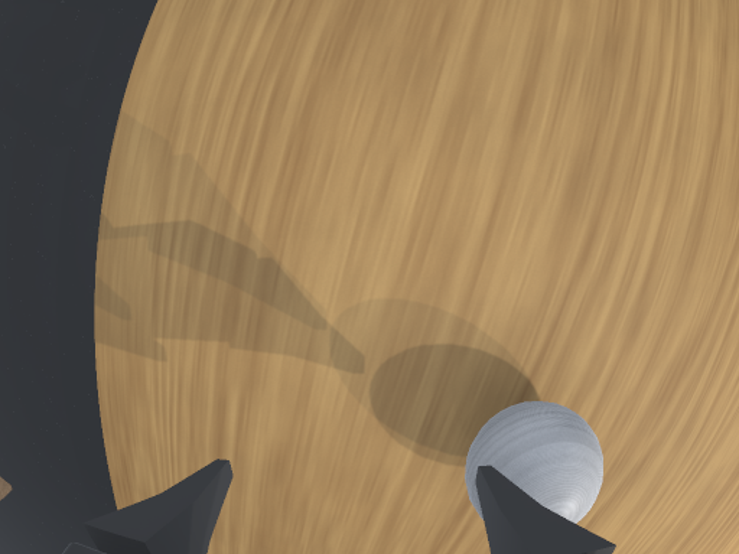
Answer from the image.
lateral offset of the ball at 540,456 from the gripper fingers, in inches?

About 2.5 in to the right, I think.

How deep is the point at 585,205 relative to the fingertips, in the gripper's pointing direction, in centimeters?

Approx. 4.3 cm.

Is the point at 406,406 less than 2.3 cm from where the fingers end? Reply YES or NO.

NO.

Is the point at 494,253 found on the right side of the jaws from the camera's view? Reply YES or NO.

YES.

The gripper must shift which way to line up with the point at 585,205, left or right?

From what I can see, right.

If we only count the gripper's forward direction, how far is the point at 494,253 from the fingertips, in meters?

It's 0.044 m.

